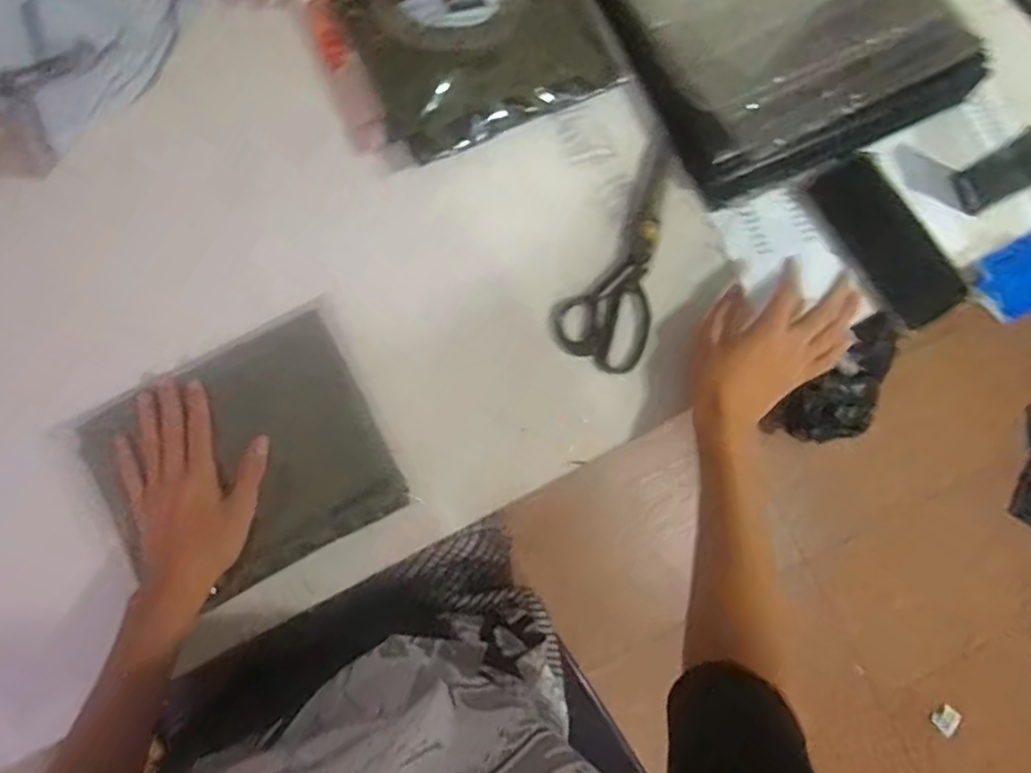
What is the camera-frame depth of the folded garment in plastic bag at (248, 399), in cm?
53.6
